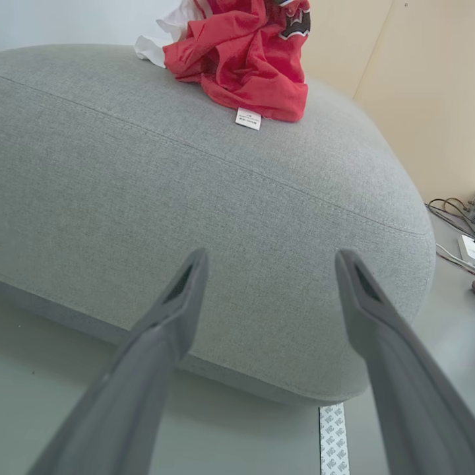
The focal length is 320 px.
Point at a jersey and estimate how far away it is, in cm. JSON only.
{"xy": [247, 59], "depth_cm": 33.2}
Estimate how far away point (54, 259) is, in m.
0.32
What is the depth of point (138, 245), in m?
0.30
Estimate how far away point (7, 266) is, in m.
0.33
